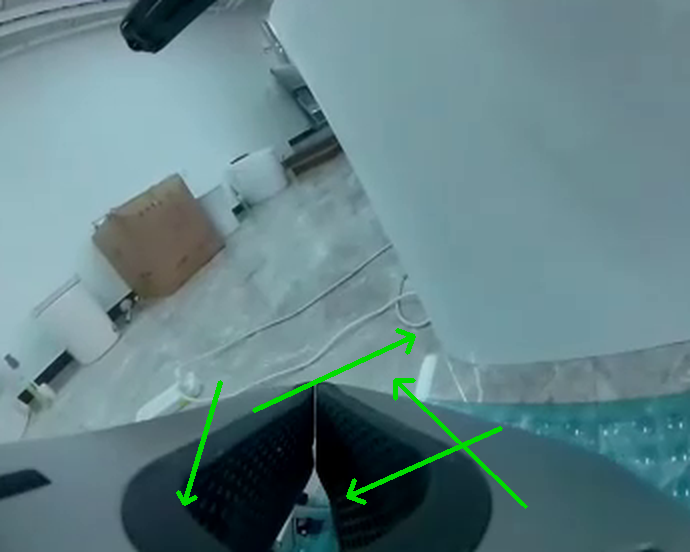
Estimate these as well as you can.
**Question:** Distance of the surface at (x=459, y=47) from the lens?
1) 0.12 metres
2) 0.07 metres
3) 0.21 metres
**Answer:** 3

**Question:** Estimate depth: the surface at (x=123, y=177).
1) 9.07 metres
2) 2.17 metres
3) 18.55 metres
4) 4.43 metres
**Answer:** 2

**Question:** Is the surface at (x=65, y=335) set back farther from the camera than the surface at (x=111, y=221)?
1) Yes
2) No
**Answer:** 2

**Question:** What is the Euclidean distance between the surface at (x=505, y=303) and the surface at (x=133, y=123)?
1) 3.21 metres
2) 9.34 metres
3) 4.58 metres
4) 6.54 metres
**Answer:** 1

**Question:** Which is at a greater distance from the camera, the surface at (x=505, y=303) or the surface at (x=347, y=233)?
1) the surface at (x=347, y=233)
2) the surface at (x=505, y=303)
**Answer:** 1

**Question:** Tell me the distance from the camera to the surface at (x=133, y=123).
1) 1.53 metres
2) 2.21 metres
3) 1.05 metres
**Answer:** 2

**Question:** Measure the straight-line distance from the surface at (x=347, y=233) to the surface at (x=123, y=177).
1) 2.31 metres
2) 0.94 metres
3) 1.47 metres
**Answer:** 1

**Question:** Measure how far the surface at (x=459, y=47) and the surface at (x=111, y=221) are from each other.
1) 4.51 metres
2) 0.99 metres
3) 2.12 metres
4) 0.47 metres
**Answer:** 3

